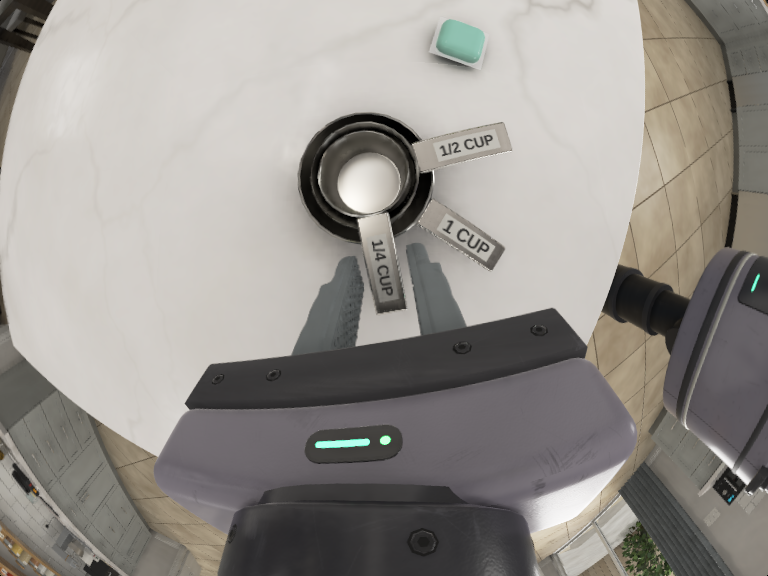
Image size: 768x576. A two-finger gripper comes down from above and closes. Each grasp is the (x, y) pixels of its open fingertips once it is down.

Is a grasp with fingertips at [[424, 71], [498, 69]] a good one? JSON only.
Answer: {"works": false, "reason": "slips"}

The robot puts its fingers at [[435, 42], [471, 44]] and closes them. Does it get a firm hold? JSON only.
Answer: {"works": false, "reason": "too_narrow"}

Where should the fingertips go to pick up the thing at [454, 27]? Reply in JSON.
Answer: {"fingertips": [[420, 37], [490, 59]]}

